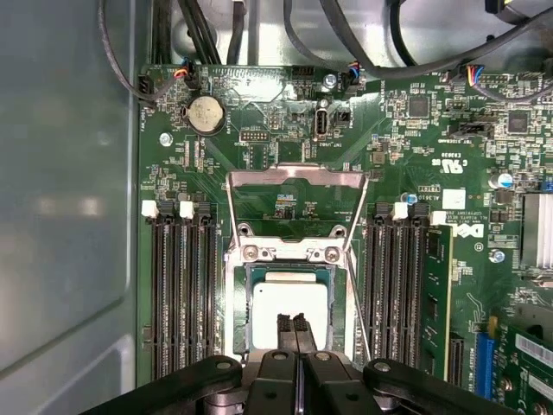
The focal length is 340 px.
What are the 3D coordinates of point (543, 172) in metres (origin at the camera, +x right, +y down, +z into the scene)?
(0.160, -0.025, 0.201)

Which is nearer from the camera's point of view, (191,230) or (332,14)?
(332,14)

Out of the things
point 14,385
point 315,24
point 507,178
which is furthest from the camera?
point 315,24

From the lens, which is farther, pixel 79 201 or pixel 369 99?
pixel 369 99

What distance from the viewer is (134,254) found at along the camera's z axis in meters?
0.202

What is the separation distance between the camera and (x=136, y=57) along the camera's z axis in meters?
0.198

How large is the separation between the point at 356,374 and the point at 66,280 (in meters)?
0.119

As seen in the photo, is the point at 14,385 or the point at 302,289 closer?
the point at 14,385

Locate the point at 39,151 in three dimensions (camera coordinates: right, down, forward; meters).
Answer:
(-0.085, -0.023, 0.122)

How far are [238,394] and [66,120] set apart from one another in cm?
12.3

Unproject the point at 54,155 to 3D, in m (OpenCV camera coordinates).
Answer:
(-0.085, -0.023, 0.131)

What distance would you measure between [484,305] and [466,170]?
0.082m

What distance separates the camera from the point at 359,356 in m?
0.205

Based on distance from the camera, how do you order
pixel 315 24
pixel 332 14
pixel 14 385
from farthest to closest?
pixel 315 24 > pixel 332 14 > pixel 14 385

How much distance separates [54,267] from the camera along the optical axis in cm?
13.2

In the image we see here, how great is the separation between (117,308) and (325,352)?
4.83 inches

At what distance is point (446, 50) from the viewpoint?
8.41 inches

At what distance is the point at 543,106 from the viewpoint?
0.200m

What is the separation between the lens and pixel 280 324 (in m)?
0.156

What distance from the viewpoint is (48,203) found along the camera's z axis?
128mm

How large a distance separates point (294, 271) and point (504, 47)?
0.191 meters

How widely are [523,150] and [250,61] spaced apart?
0.174 metres

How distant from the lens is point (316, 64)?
0.209 m
